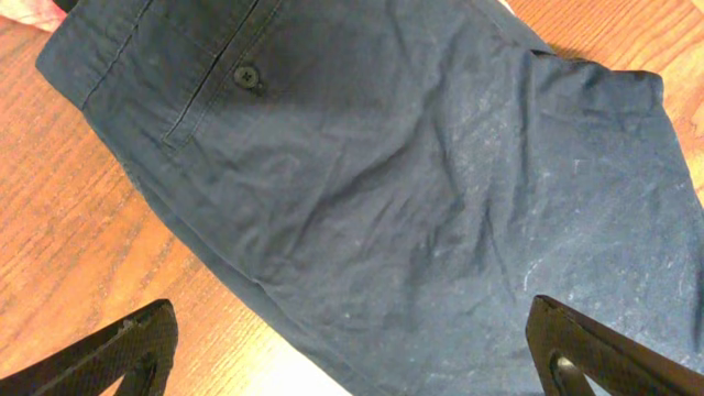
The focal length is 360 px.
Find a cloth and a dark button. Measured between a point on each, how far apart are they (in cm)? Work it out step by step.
Cloth: at (418, 187), depth: about 24.8 cm
Dark button: at (245, 76), depth: about 23.5 cm
Offset in the image plane: about 13.7 cm
Depth offset = 24.8 - 23.5 = 1.3 cm
Straight-line distance = sqrt(offset in the image plane^2 + depth offset^2) = sqrt(13.7^2 + 1.3^2) = 13.8 cm
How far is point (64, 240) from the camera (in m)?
0.250
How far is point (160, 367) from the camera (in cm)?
8.8
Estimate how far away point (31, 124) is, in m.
0.249
